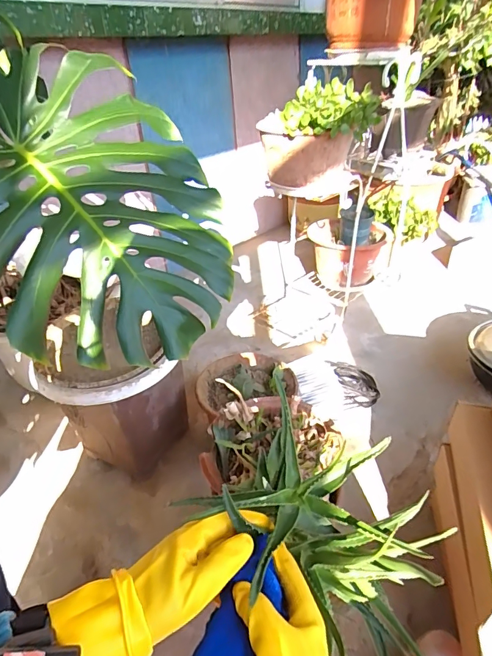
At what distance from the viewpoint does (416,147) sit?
52.70 inches

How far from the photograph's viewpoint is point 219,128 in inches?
66.54

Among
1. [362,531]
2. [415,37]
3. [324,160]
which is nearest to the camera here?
[362,531]

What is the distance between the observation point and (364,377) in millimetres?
1192

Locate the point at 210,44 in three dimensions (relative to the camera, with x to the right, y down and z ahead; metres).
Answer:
(-0.124, -1.000, 1.426)

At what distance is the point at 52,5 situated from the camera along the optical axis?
103.5cm

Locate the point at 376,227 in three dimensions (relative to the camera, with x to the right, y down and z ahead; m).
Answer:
(0.458, -0.351, 1.411)

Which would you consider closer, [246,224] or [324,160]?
[324,160]

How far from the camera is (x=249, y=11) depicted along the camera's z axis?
1482mm

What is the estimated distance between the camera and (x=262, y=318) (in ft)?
4.65

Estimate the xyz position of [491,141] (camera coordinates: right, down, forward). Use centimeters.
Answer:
(130.3, -99.2, 214.6)

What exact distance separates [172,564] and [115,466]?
2.309 feet

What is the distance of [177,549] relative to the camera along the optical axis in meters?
0.34

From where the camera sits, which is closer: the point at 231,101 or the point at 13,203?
the point at 13,203

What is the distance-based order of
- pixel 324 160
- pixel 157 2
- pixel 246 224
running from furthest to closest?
pixel 246 224 → pixel 157 2 → pixel 324 160

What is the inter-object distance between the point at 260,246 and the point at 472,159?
1171mm

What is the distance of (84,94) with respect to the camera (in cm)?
101.9

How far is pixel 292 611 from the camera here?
1.073 ft

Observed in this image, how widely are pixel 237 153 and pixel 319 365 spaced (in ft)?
3.67

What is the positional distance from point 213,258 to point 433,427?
795mm

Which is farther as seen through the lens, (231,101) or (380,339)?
(231,101)

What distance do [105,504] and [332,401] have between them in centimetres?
59.9

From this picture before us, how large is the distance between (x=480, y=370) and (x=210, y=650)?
1.03 meters
